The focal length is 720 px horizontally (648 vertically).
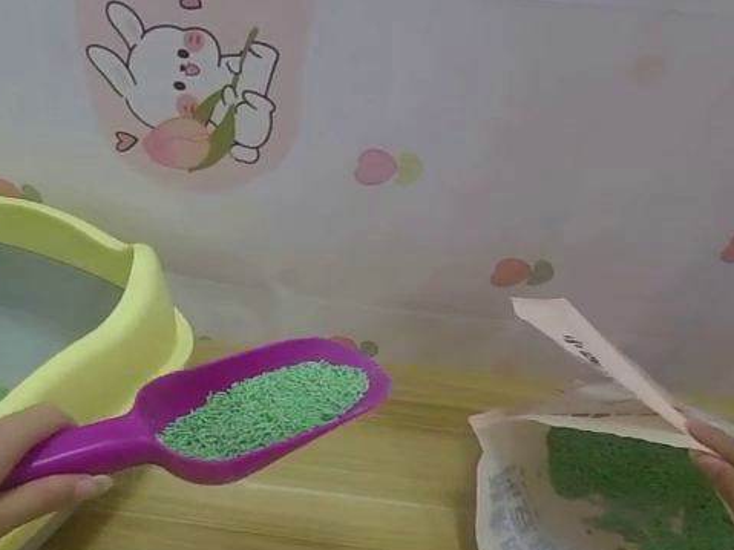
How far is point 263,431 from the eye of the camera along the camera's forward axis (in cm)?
36.9

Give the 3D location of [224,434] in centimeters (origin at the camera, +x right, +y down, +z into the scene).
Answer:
(-7.5, 9.4, 37.1)

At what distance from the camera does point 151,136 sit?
56.3 cm

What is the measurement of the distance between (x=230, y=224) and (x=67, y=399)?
0.830 feet

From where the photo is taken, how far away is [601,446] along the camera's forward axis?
63.9cm

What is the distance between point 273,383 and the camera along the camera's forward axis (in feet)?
1.28

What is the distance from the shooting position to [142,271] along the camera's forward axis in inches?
19.21

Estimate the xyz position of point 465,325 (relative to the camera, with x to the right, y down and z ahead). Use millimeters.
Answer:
(88, 53, 695)

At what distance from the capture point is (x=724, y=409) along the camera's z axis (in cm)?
69.6

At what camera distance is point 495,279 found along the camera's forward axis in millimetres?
659

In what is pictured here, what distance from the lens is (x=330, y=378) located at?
15.59 inches

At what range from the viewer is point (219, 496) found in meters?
0.54

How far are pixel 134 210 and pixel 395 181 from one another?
0.719ft

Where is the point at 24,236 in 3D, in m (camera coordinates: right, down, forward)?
(-0.286, -0.039, 0.571)
